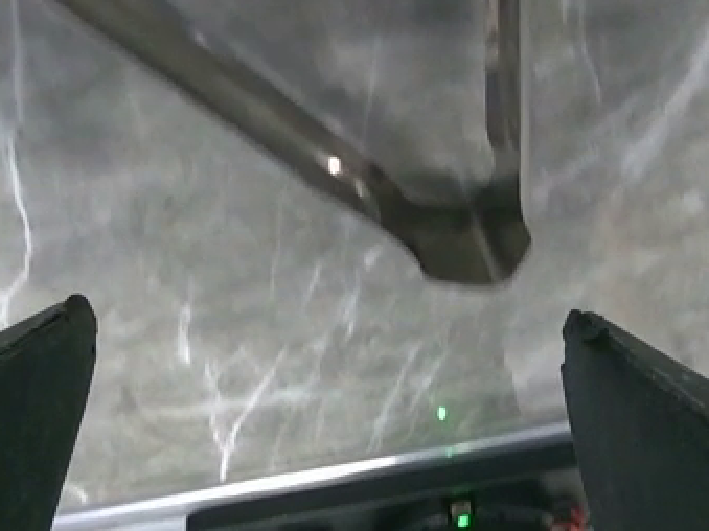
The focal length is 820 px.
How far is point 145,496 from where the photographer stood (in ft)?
0.96

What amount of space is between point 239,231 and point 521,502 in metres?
0.17

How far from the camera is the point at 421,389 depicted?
0.25 m

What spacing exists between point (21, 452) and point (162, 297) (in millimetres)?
86

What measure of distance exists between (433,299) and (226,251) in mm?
58

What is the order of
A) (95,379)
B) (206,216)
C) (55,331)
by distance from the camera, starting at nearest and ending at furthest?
(55,331), (206,216), (95,379)

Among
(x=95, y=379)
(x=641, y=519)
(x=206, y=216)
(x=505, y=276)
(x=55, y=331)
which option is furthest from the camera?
(x=95, y=379)

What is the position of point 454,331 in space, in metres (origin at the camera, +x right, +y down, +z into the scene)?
(0.028, 0.018, 0.230)

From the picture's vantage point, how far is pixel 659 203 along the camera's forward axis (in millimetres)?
195

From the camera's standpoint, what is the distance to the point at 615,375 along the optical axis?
0.393 feet

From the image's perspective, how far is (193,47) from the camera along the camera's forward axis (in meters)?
0.15

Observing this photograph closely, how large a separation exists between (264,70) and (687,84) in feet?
0.28

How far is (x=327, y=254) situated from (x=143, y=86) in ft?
0.21

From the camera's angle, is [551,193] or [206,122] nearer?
[206,122]

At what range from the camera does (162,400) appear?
24.2cm

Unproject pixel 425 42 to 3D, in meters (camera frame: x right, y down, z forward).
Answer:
(0.013, -0.042, 0.151)

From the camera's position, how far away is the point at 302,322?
218mm

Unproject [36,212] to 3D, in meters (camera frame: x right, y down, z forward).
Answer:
(-0.068, -0.012, 0.175)

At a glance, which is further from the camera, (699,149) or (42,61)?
(699,149)

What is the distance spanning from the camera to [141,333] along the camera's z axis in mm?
214

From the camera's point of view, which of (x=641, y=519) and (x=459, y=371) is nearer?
(x=641, y=519)

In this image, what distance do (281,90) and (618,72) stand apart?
0.220 feet

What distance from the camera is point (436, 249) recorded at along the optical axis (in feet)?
0.64
